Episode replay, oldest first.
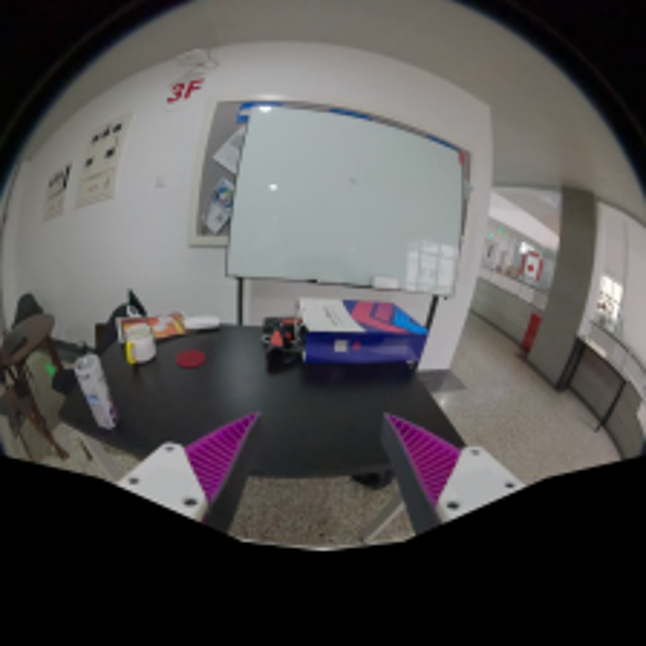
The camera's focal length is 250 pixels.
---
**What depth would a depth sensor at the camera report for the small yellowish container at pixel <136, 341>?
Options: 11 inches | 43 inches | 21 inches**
21 inches

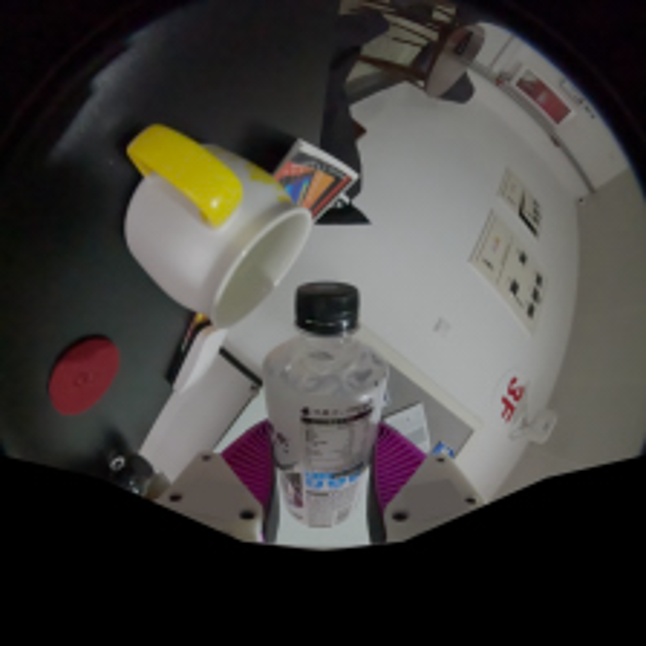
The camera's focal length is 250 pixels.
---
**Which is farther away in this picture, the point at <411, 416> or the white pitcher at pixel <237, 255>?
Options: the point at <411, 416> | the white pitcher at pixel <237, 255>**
the point at <411, 416>

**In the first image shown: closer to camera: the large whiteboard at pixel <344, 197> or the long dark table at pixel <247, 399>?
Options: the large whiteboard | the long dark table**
the long dark table

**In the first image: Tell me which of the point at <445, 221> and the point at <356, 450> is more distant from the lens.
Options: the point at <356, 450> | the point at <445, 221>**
the point at <445, 221>

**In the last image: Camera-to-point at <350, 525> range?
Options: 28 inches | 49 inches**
28 inches

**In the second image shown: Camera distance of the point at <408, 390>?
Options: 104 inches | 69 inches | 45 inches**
45 inches

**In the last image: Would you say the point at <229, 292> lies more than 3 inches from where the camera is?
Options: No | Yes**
Yes

